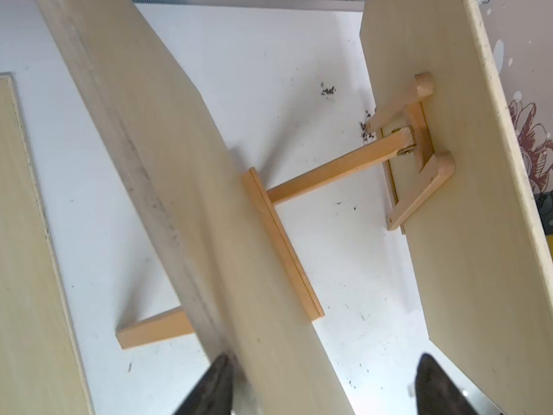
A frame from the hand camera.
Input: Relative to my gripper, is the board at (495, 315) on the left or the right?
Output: The answer is right.
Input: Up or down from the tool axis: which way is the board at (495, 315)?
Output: To aim directly at the board at (495, 315), the end effector must shift, in its own frame, down.
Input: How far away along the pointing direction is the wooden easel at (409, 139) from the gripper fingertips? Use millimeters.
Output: Estimated 233 millimeters.
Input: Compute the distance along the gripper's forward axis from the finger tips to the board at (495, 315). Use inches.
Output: Around 4.6 inches forward.
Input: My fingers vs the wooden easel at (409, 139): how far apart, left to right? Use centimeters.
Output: For the wooden easel at (409, 139): 8.3 centimeters to the right.
